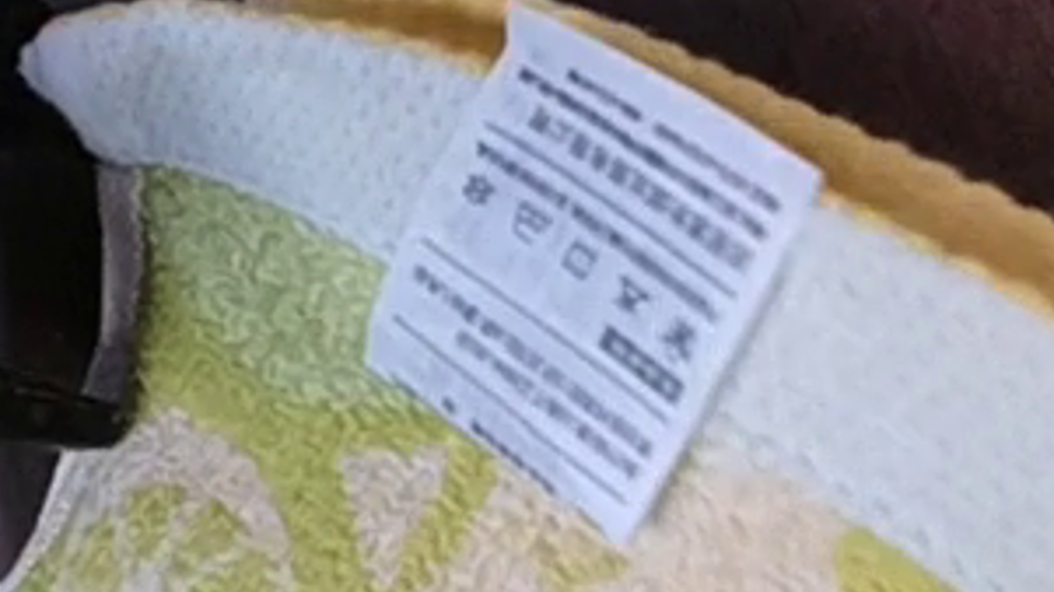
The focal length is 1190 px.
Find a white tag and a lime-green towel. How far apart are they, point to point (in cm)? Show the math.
White tag: pixel (604, 225), depth ≈ 9.6 cm
Lime-green towel: pixel (1017, 572), depth ≈ 8.2 cm
Gap across the image ≈ 4.0 cm
Depth gap = 9.6 - 8.2 = 1.4 cm
Total distance = √(gap across the image² + depth gap²) = √(4.0² + 1.4²) = 4.2 cm
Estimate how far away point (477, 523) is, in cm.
10.7
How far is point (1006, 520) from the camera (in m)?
0.08
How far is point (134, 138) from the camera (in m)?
0.12
